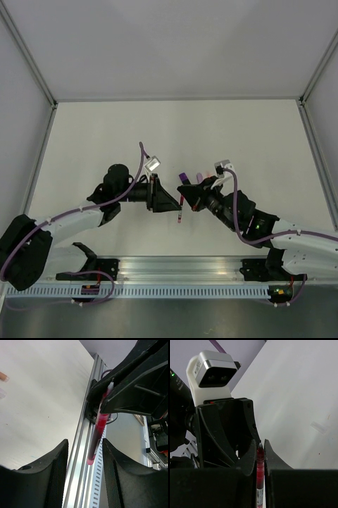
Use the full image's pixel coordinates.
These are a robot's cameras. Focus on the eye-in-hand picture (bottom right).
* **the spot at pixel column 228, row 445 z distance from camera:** 0.169 m.
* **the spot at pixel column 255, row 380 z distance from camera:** 0.629 m.
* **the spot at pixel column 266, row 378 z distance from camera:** 0.584 m.
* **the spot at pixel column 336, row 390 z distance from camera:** 0.350 m.
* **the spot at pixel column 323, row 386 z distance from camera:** 0.383 m.
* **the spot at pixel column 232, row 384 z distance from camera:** 0.763 m.
